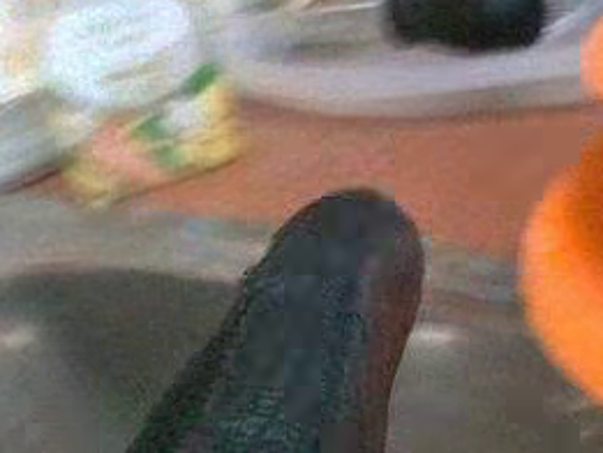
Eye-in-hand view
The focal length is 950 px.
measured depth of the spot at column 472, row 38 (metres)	0.407
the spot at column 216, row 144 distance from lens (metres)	0.435
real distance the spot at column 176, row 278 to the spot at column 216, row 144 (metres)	0.103
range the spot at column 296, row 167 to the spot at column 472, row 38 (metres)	0.096
